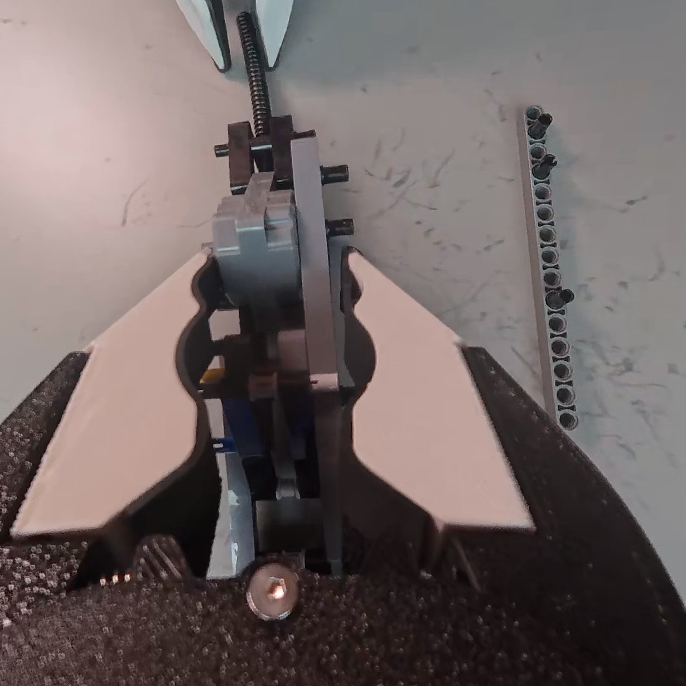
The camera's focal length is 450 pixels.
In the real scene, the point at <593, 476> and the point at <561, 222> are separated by 127 mm, point to point.
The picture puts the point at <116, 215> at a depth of 176 mm.
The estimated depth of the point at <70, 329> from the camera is 171 mm.
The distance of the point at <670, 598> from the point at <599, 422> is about 115 mm.
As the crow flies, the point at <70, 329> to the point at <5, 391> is 35 mm.
